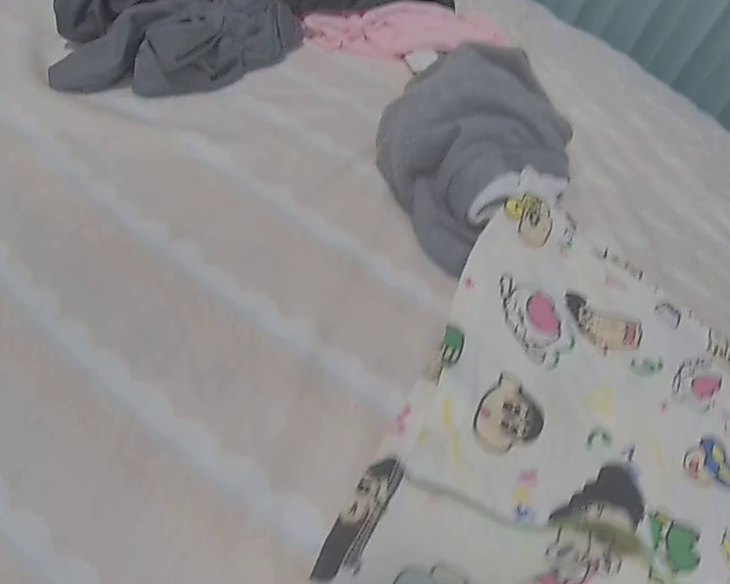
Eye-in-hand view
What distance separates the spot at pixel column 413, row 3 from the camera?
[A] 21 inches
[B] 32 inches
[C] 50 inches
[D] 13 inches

[A] 21 inches

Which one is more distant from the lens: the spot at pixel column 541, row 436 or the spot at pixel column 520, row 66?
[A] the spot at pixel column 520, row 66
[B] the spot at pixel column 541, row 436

[A] the spot at pixel column 520, row 66

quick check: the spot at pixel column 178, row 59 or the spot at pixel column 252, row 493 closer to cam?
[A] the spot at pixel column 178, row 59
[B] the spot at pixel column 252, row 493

[B] the spot at pixel column 252, row 493

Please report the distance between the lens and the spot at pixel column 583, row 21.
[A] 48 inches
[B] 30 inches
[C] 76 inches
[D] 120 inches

[A] 48 inches

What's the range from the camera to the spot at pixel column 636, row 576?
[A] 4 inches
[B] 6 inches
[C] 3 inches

[B] 6 inches

